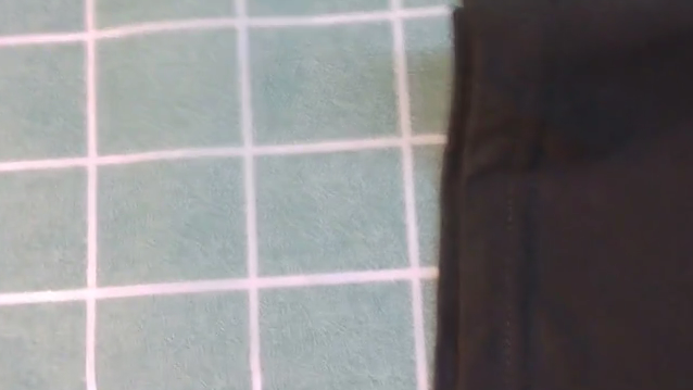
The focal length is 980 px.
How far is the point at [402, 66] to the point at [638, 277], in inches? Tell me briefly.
Best guess: 3.5 in.
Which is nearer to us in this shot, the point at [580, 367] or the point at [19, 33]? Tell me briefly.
Going with the point at [580, 367].
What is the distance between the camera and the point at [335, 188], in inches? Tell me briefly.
I'd say 10.9 in.
